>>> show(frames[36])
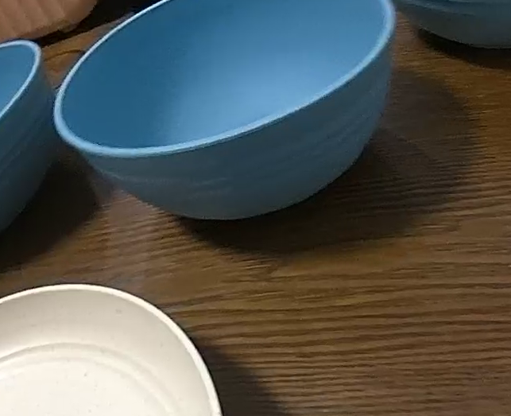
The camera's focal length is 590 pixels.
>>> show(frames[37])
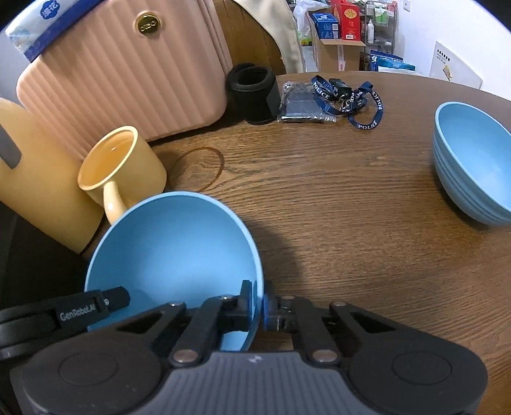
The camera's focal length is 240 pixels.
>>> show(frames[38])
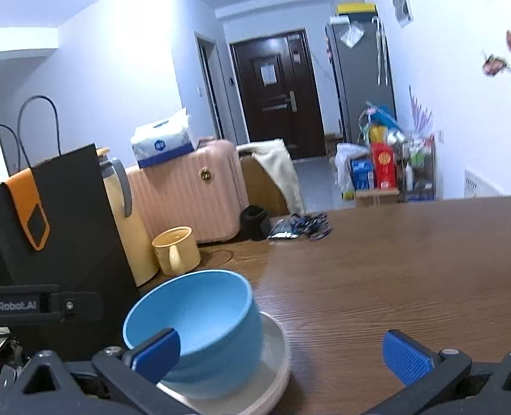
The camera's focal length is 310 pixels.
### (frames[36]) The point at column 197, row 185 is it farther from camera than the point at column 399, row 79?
No.

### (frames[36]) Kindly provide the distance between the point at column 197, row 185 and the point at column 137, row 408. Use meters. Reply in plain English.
Straight-line distance, the point at column 197, row 185 to the point at column 137, row 408: 0.082 m.

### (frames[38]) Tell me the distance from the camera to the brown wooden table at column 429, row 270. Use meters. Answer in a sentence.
The estimated depth of the brown wooden table at column 429, row 270 from the camera is 0.460 m.

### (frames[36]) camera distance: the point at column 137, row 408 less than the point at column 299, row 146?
Yes.

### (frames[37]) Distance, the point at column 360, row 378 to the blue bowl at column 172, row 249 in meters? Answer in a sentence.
A straight line from the point at column 360, row 378 to the blue bowl at column 172, row 249 would be 0.171 m long.

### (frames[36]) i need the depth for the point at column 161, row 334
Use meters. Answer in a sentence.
The point at column 161, row 334 is at a depth of 0.165 m.

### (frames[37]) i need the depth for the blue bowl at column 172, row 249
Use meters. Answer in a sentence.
The distance between the lens and the blue bowl at column 172, row 249 is 0.186 m.

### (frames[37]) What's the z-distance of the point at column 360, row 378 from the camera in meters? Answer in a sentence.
The point at column 360, row 378 lies at roughly 0.044 m from the camera.

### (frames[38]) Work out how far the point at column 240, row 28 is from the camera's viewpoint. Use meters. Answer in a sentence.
The range from the camera to the point at column 240, row 28 is 4.239 m.

